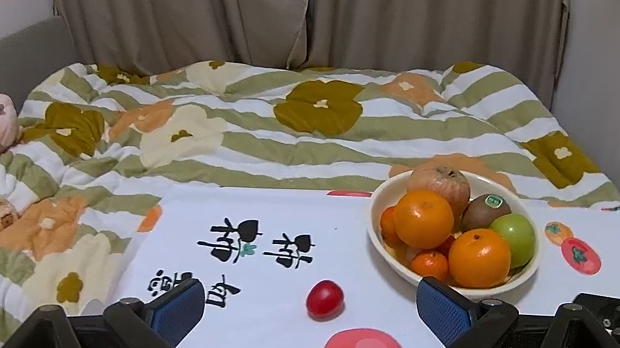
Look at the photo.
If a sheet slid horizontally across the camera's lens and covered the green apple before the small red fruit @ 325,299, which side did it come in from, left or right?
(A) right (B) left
A
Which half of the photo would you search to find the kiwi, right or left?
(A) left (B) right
B
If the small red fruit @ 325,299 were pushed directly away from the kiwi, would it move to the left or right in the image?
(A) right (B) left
B
